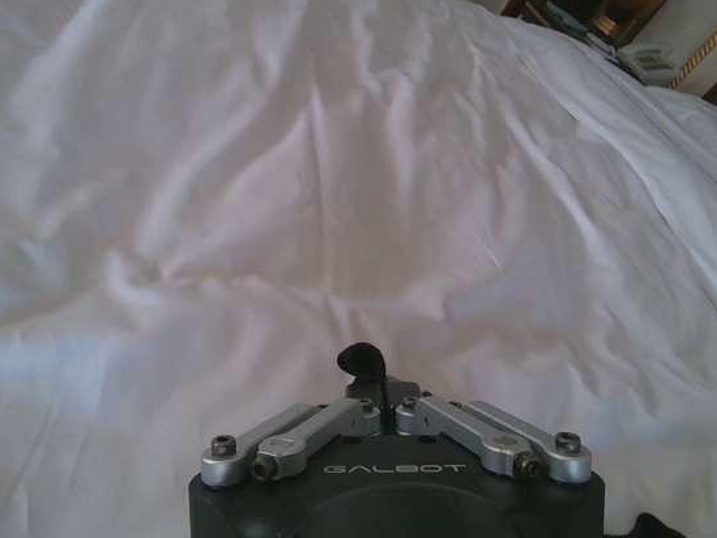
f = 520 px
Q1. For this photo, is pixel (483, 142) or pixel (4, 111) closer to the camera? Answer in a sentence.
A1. Of pixel (4, 111) and pixel (483, 142), the one nearer the lens is pixel (4, 111).

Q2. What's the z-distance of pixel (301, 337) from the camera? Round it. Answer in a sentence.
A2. Pixel (301, 337) lies at roughly 30 centimetres from the camera.

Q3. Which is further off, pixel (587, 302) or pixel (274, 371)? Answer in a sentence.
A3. Given pixel (587, 302) and pixel (274, 371), the farther one from the lens is pixel (587, 302).

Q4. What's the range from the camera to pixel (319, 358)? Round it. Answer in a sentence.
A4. The camera sees pixel (319, 358) at a depth of 29 centimetres.

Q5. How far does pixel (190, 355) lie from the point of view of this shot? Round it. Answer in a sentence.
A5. The camera sees pixel (190, 355) at a depth of 26 centimetres.

